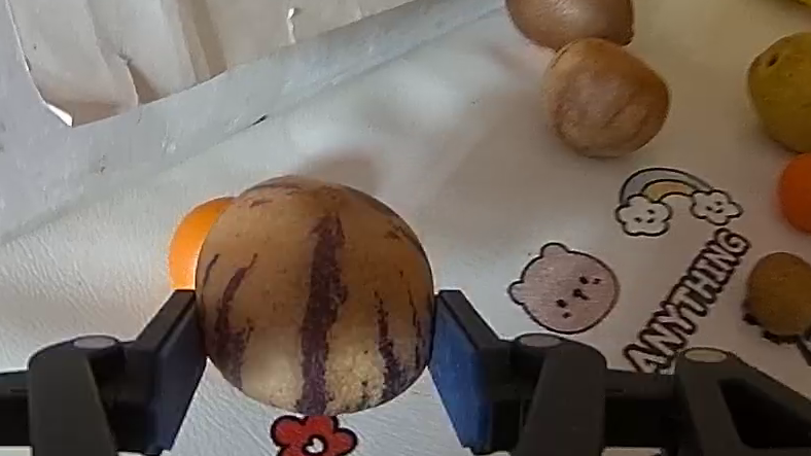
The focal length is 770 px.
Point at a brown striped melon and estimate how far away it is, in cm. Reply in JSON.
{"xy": [315, 294], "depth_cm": 13.0}
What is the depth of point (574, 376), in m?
0.09
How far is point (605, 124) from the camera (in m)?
0.27
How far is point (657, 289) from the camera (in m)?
0.24
